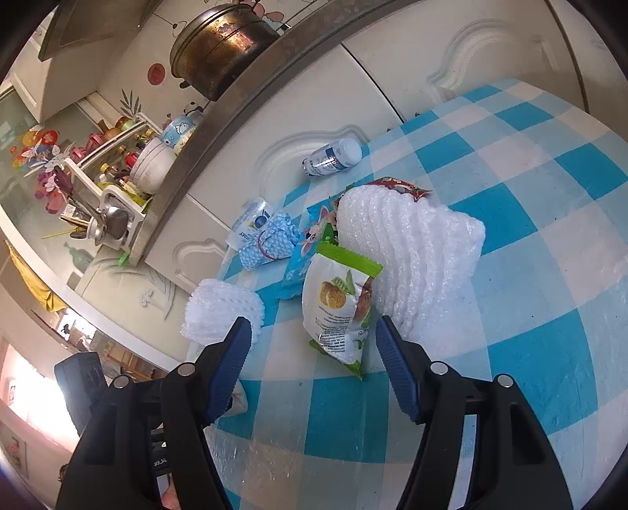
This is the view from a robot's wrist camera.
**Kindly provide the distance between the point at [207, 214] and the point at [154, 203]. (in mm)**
~138 mm

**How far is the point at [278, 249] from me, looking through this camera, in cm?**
Maybe 26.2 cm.

